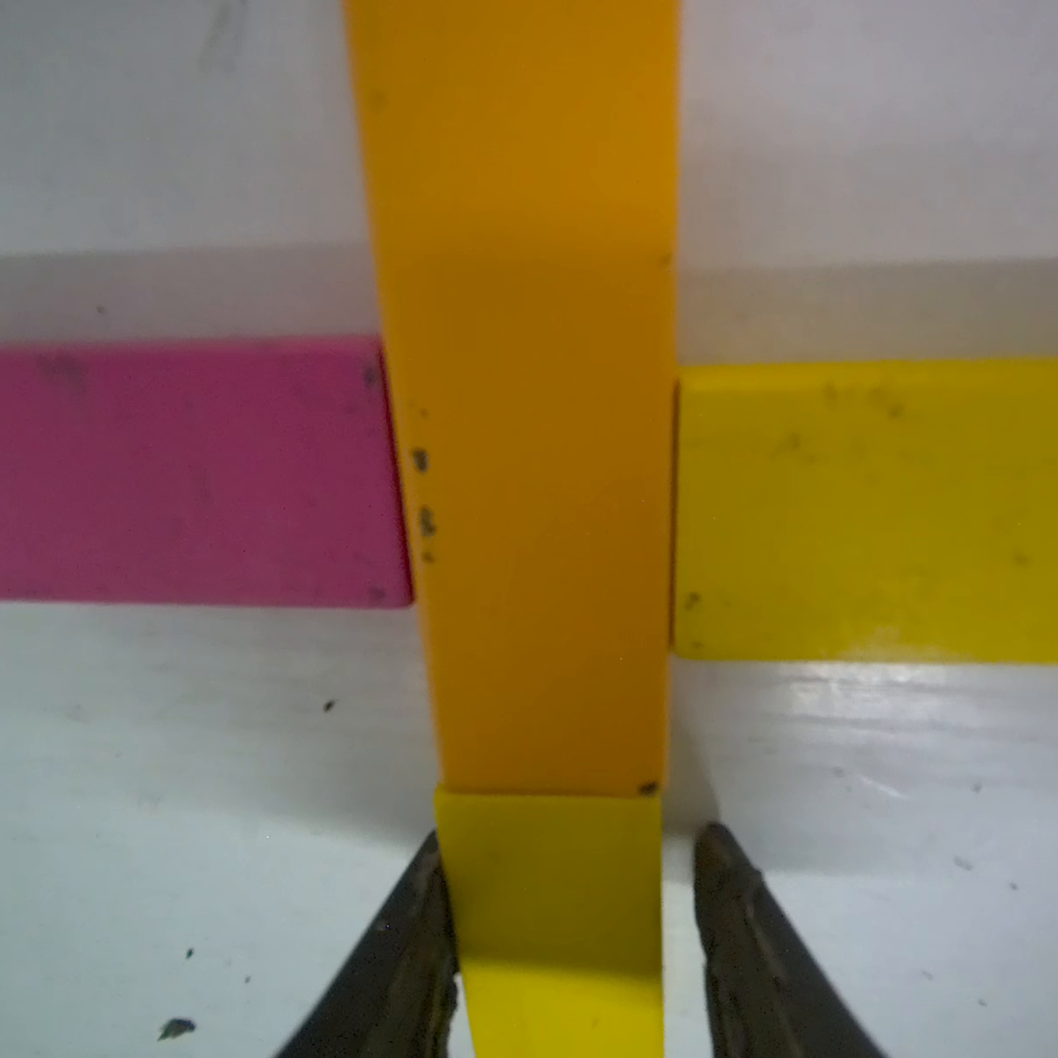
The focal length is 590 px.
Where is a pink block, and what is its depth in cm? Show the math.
Pixel: (137, 472)
Endpoints: (132, 342), (139, 603)
Apparent size = sqrt((139 - 132)^2 + (603 - 342)^2) = 261 px
True size ≈ 2.9 cm
Distance = focal length * true size / apparent size = 590 * 2.9 / 261 = 6.6 cm
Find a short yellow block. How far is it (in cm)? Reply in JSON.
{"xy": [550, 890], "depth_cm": 8.0}
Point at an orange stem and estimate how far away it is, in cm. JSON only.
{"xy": [523, 412], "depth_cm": 6.1}
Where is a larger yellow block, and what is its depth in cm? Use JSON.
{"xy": [989, 512], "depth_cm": 6.1}
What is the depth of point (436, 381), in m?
0.061
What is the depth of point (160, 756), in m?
0.098
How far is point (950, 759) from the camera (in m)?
0.086
